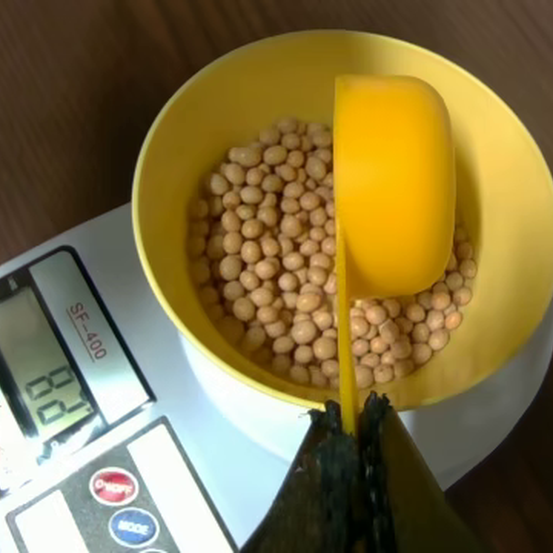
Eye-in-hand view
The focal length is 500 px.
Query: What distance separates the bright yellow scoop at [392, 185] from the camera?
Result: approx. 118 millimeters
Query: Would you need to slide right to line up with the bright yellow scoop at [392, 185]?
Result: yep
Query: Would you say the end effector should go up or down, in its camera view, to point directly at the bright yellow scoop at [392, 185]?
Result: up
